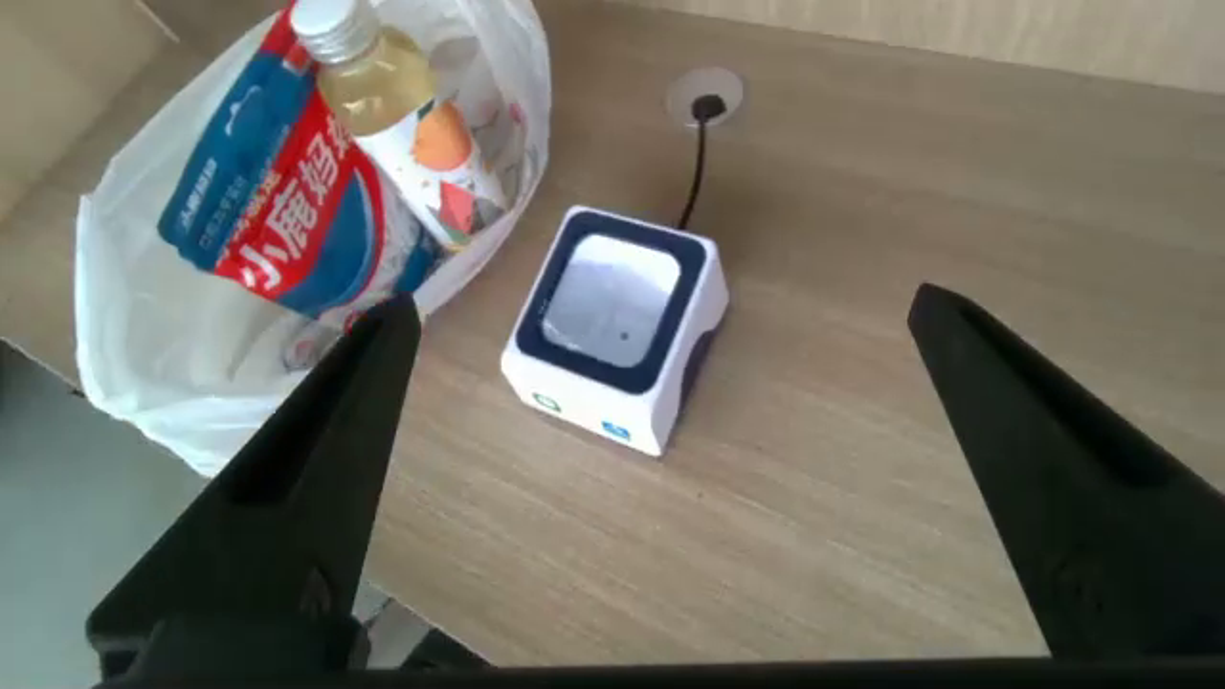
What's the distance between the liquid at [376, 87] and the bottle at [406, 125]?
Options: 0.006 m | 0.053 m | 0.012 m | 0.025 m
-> 0.025 m
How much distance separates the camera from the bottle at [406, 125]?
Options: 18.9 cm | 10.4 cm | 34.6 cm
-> 34.6 cm
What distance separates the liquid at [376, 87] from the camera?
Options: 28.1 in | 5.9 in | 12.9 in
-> 12.9 in
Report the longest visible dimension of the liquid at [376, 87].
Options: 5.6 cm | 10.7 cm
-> 5.6 cm
